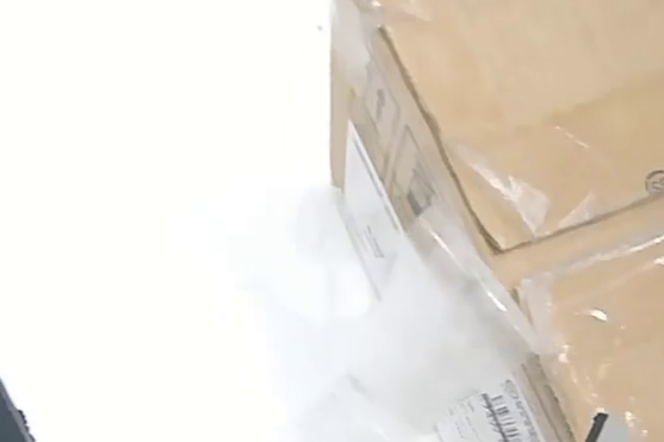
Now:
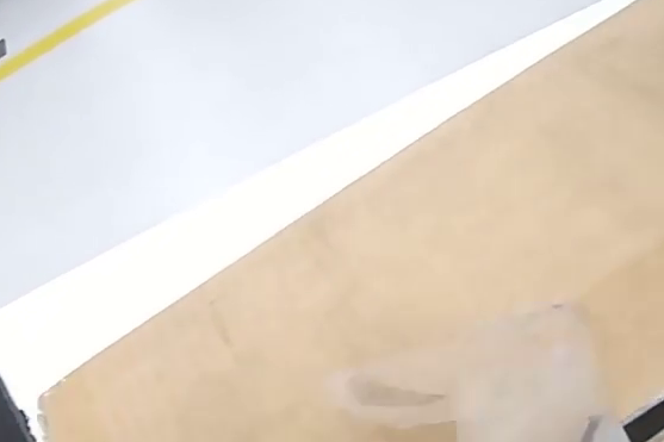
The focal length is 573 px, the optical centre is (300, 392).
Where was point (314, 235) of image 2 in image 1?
out of view
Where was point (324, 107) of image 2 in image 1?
out of view
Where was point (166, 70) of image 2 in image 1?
out of view
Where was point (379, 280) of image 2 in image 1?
out of view
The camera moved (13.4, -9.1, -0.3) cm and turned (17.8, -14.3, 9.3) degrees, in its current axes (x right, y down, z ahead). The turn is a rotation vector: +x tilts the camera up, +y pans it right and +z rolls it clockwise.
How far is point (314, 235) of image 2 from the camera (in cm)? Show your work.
Match in image 1: out of view, so can't triangulate
Depth by eye ≈ 19.9 cm
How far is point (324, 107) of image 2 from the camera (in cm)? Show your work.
Match in image 1: out of view, so can't triangulate
Depth by eye ≈ 134.9 cm
